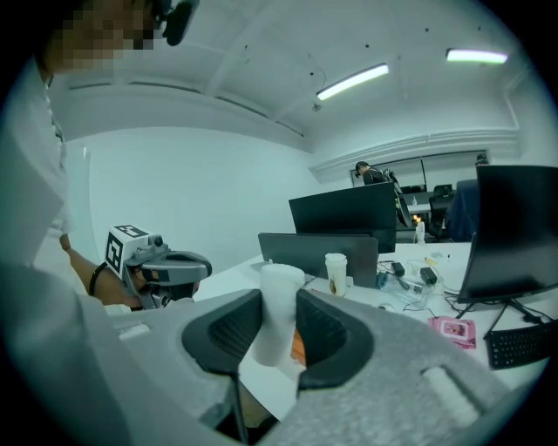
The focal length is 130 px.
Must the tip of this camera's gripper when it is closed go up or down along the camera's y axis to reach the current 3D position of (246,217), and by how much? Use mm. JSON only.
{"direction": "up", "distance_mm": 140}

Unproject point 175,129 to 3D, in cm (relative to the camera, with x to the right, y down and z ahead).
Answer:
(-141.7, -126.7, 125.7)

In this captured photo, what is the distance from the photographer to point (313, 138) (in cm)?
329.1

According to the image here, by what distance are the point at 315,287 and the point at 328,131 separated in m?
3.734

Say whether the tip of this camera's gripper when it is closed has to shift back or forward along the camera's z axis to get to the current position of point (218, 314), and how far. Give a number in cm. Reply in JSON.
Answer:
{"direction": "back", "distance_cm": 4.9}

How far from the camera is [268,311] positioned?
9.7 centimetres

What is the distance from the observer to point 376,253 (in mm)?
467

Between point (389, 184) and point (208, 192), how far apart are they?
5.936 feet

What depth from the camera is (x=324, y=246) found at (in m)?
0.643

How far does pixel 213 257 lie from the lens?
153.2 centimetres

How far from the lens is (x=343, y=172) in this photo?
10.301 ft

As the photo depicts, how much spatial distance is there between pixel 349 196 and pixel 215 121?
7.572ft

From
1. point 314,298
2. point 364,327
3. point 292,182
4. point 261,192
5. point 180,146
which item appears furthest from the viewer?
point 292,182

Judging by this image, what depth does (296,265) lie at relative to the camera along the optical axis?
0.826 meters

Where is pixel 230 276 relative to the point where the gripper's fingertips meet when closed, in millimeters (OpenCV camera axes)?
(-374, 353, 814)

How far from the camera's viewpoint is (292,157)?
2892mm

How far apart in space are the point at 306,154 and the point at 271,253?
327.7 cm

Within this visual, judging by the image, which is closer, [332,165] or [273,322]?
[273,322]

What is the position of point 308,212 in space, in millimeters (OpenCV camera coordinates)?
(178, -72, 841)

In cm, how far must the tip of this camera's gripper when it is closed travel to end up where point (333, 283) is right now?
49.0

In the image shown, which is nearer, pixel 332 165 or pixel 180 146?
pixel 180 146

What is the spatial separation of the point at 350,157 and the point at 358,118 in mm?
1011

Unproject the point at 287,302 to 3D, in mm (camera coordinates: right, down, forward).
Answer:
(5, 64, 96)

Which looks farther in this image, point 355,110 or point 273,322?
point 355,110

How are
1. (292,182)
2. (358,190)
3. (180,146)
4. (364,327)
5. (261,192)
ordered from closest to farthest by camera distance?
(364,327) < (358,190) < (180,146) < (261,192) < (292,182)

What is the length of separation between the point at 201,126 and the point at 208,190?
103.6 cm

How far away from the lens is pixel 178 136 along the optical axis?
1.288 meters
